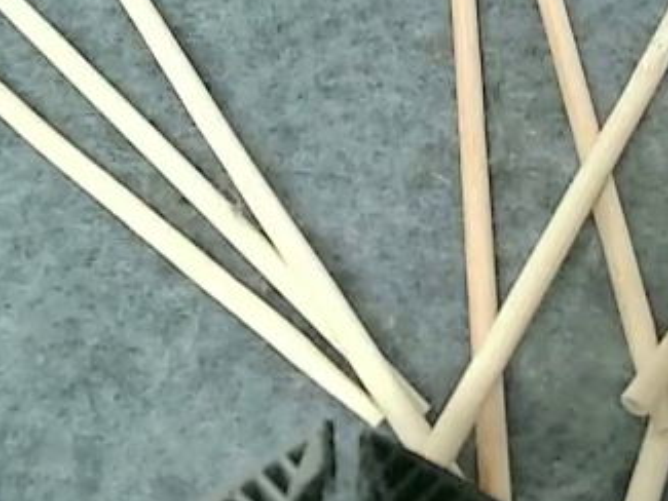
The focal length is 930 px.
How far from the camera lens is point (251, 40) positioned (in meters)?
0.216

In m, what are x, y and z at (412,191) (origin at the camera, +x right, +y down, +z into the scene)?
(0.017, -0.012, 0.197)

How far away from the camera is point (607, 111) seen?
202 millimetres

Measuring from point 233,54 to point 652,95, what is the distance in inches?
3.71

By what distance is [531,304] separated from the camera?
180 mm

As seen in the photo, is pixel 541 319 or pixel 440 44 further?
pixel 440 44

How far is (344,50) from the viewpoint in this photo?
0.213 meters

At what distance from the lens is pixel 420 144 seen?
0.662 feet

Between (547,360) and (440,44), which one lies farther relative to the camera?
(440,44)

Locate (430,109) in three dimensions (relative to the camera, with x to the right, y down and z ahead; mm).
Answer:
(21, -31, 205)

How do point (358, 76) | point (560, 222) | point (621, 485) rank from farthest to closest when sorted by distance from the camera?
point (358, 76)
point (560, 222)
point (621, 485)

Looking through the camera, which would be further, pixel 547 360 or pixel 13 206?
pixel 13 206

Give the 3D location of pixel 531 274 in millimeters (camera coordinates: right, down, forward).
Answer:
(39, 5, 183)

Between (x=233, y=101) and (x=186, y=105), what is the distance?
0.40 inches

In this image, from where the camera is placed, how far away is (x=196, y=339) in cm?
18.6

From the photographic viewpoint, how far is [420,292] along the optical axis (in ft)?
0.614

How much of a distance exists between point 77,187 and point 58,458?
5.7 centimetres

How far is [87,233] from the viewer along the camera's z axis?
0.649 feet

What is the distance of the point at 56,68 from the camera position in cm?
21.6

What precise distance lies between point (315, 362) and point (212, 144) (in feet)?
0.179

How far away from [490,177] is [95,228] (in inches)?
3.25

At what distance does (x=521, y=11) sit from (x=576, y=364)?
8.6 cm

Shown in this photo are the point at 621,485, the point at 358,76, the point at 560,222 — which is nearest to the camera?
the point at 621,485
